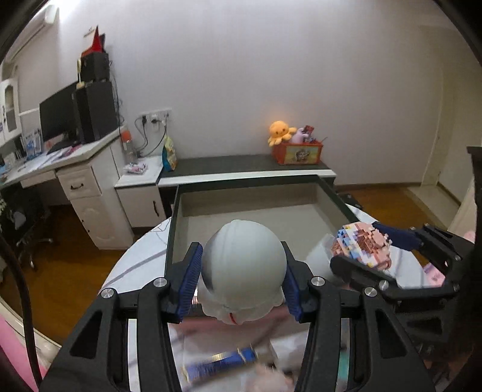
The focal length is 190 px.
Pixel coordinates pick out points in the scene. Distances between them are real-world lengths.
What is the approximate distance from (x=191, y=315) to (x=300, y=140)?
119.1 cm

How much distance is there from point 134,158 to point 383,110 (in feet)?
7.19

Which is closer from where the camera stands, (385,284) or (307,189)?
(385,284)

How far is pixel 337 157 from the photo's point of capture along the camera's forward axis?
1.45 meters

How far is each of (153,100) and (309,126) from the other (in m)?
1.14

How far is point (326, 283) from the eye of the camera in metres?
0.07

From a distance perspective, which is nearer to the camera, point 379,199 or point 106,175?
point 106,175

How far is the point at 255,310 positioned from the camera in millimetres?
95

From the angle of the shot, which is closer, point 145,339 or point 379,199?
point 145,339

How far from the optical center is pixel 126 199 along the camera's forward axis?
0.99 meters

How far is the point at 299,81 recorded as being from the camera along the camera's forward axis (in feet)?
3.48

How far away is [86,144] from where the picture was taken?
2.537 ft

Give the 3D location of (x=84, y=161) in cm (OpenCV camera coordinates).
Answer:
(-76.8, -18.6, 68.6)

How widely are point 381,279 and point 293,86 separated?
133.8 centimetres

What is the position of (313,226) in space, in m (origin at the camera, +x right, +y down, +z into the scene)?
(0.134, 0.049, 0.300)

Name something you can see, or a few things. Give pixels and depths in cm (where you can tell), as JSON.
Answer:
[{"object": "model", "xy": [361, 246]}, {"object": "white desk", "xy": [78, 181], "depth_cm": 71.5}, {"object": "box", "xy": [171, 229], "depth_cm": 23.1}, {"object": "orange bin", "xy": [297, 152], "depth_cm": 115.7}, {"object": "yellow plush octopus", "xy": [282, 130], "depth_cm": 110.7}, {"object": "blue wrapper", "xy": [223, 362]}]

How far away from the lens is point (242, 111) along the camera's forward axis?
3.795ft

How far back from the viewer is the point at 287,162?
3.910 feet
